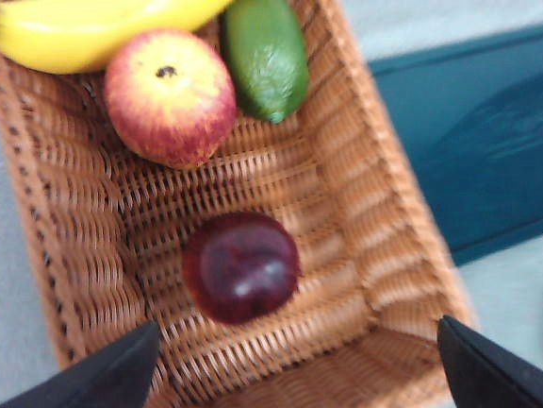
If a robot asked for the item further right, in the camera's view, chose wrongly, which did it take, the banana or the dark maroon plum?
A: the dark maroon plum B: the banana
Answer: B
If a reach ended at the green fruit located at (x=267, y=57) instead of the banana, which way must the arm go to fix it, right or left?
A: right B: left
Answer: B
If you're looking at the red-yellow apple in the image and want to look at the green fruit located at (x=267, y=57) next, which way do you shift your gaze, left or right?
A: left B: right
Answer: B
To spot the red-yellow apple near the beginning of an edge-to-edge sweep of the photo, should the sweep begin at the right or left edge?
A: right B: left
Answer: B
